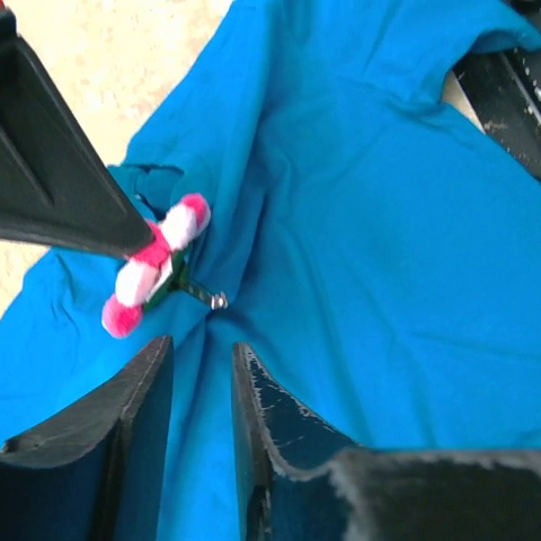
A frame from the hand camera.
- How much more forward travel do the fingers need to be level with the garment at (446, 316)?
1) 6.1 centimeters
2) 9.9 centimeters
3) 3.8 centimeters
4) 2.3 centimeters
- 1
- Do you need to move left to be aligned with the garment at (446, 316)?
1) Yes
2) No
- 2
